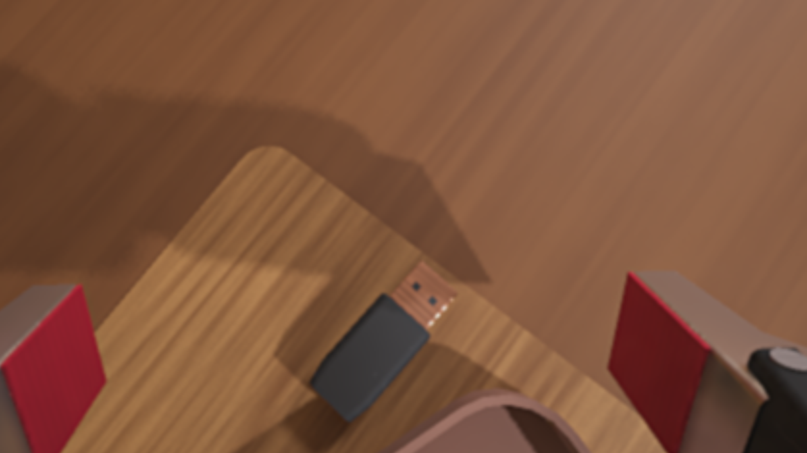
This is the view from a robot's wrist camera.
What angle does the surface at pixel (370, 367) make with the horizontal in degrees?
0

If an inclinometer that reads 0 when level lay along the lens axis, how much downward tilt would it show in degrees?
79

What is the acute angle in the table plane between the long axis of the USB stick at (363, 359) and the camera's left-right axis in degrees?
49

